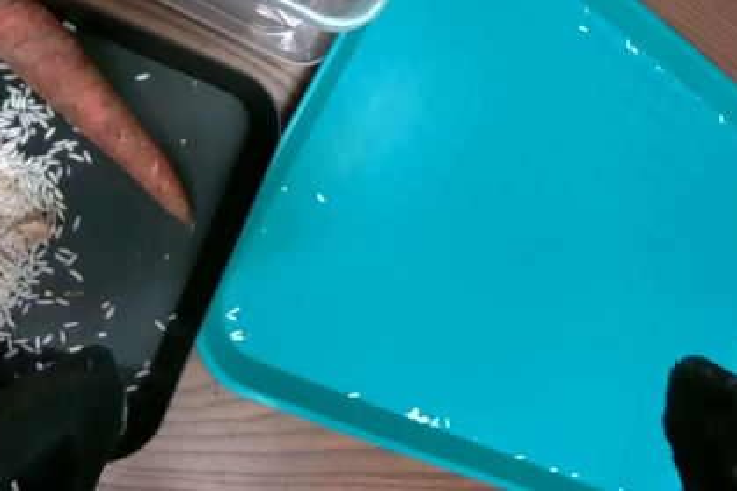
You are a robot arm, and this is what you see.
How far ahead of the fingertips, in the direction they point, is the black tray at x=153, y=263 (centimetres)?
Along the gripper's pointing direction, the black tray at x=153, y=263 lies ahead of the fingertips by 16.5 cm.
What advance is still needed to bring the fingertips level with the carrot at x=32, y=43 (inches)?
The gripper's remaining advance to be level with the carrot at x=32, y=43 is 6.4 in.
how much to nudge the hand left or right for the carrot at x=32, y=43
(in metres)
With respect to the gripper tips, the lateral displacement of the carrot at x=32, y=43 is 0.150 m to the left.
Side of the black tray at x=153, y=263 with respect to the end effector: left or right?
With the gripper as reference, the black tray at x=153, y=263 sits to the left.
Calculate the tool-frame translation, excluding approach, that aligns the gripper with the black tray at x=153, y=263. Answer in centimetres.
To center the black tray at x=153, y=263 on the tool axis, the gripper moves 12.1 cm to the left and 9.1 cm down.
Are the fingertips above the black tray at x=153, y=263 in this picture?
No.
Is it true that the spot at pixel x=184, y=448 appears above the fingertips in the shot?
No.
